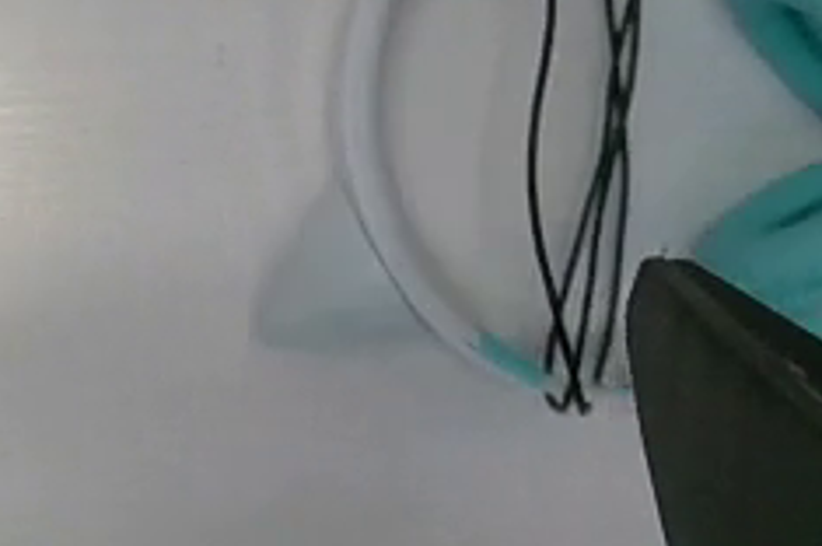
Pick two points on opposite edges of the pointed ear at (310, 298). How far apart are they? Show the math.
True span ~ 4.1 cm
Opposite edges: (258, 328), (379, 259)
Apparent span = sqrt((379 - 258)**2 + (328 - 259)**2) = 139 px
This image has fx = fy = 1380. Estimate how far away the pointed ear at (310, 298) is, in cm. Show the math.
Distance = focal length * true span / apparent span = 1380 * 4.1 / 139 = 40.7 cm
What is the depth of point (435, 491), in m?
0.404
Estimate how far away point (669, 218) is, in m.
0.426
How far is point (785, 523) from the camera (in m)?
0.105
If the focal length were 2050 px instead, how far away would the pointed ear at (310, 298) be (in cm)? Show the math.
Distance = focal length * true span / apparent span = 2050 * 4.1 / 139 = 60.5 cm
